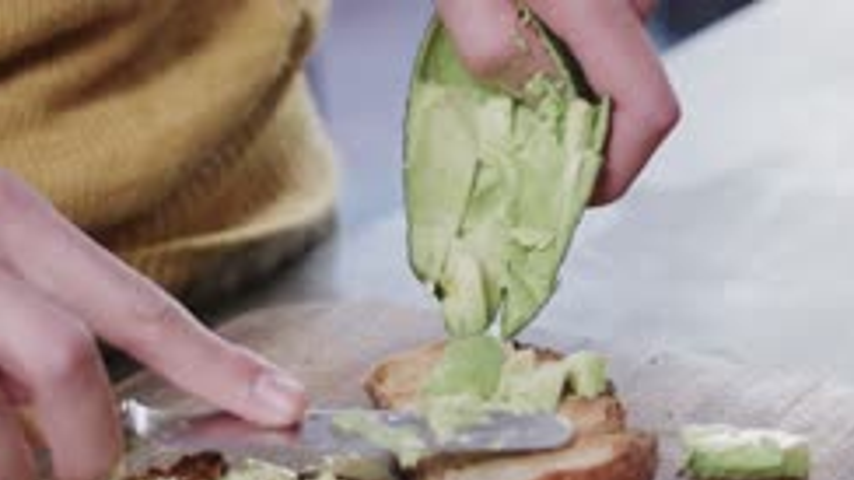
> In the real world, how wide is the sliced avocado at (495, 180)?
About 0.055 metres.
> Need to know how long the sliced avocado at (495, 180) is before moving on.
About 0.091 metres.
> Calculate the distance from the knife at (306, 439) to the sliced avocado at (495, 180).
About 0.134 metres.
